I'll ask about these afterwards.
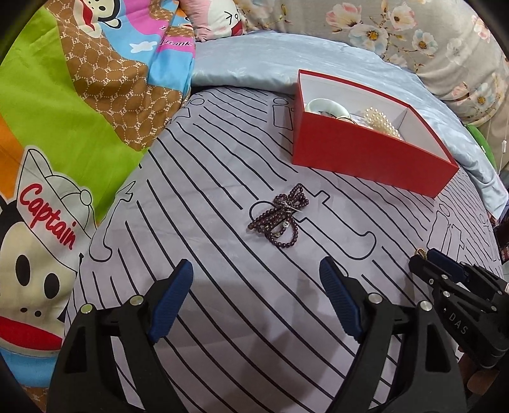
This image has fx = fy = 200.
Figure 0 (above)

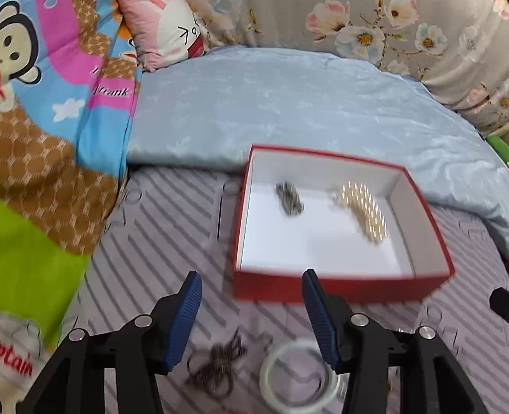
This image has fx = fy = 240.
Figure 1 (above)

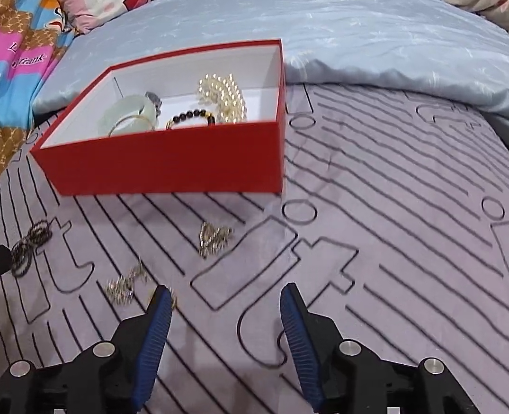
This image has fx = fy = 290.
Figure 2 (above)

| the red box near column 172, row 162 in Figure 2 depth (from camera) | 0.213 m |
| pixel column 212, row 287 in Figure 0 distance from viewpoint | 0.132 m |
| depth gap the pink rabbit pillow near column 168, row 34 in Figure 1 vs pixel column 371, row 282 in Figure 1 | 0.429 m |
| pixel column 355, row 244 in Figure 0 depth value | 0.157 m |
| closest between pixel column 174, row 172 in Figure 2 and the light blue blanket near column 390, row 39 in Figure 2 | pixel column 174, row 172 in Figure 2 |
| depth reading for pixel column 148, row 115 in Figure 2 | 0.297 m |
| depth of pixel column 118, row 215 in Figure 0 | 0.153 m |
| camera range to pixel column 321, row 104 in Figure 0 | 0.260 m |
